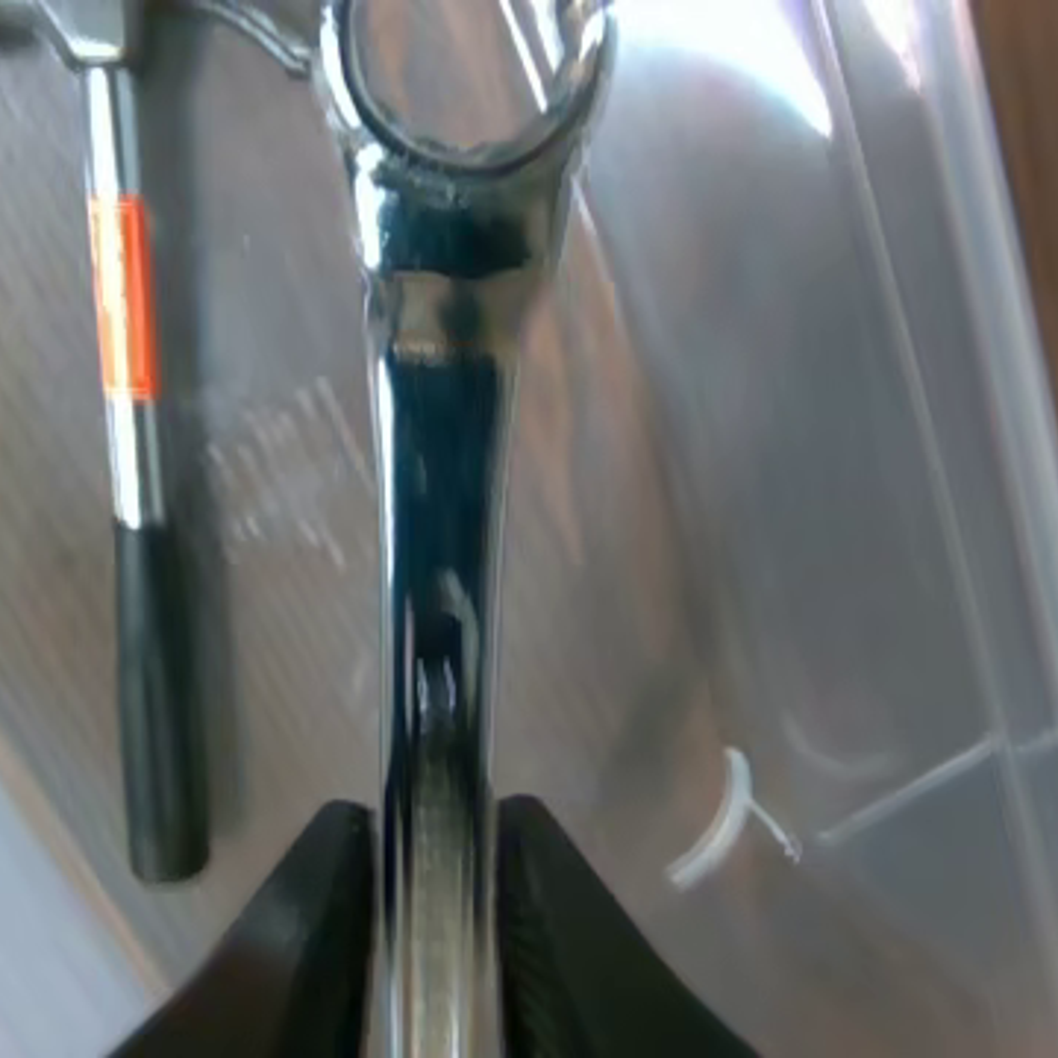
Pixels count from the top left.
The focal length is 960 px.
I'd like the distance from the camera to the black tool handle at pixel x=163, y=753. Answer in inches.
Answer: 8.2 in from the camera.
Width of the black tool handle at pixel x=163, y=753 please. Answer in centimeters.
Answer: 1.6 cm, roughly.
